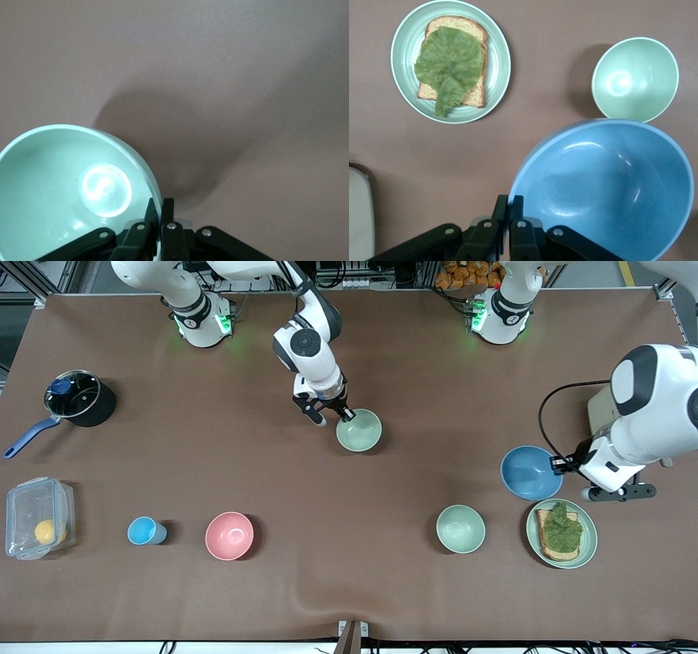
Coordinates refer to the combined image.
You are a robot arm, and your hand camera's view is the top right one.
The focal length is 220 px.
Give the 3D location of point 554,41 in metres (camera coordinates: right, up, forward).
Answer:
(0.054, 0.155, 0.379)

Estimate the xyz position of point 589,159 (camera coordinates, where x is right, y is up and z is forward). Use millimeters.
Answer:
(56, -25, 184)

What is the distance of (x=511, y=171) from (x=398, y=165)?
0.731 feet

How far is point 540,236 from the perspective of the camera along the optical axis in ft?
0.373

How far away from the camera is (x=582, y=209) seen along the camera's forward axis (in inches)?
7.75

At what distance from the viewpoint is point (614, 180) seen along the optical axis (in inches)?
7.39

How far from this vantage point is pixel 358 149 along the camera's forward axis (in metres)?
0.421

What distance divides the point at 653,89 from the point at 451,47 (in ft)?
1.123

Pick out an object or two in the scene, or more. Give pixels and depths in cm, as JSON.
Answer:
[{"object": "green plate", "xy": [397, 58], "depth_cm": 36.9}, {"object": "mint-green bowl", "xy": [635, 80], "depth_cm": 38.1}]

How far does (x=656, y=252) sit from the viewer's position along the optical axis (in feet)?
0.524

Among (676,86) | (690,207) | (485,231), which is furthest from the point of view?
(676,86)

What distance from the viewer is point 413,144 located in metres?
0.419

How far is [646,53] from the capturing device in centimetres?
35.2

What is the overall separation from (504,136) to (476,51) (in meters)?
0.157

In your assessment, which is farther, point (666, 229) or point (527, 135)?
point (527, 135)

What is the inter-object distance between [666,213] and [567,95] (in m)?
0.269

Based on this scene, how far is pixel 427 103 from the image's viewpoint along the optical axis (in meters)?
0.393

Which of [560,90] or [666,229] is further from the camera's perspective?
[560,90]
